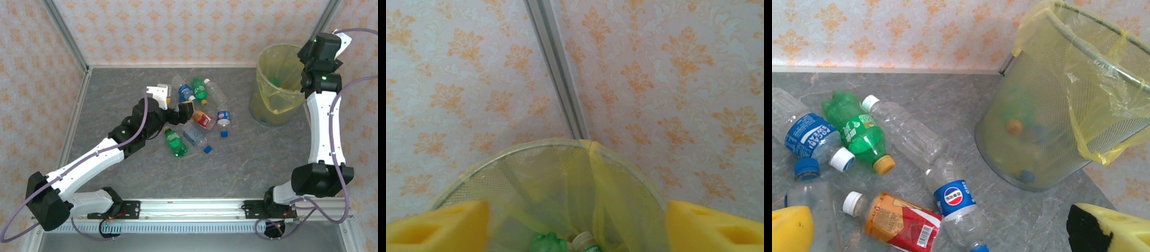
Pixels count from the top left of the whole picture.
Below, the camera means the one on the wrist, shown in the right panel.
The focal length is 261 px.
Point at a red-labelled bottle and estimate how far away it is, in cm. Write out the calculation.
Location: (901, 224)
Endpoints: (846, 197), (936, 239)
Apparent size = √((936 − 846)² + (239 − 197)²) = 99 px
Physical size ≈ 13.1 cm
Depth = focal length × physical size / apparent size = 261 × 13.1 / 99 = 34.5 cm
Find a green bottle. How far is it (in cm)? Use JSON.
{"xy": [859, 136], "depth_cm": 39.1}
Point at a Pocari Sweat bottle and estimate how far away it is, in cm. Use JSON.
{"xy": [809, 136], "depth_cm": 35.2}
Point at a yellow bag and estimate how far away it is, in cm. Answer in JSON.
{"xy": [1110, 115], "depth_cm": 33.2}
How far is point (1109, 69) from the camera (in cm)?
31.5
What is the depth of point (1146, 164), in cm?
58.6
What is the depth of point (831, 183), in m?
0.380
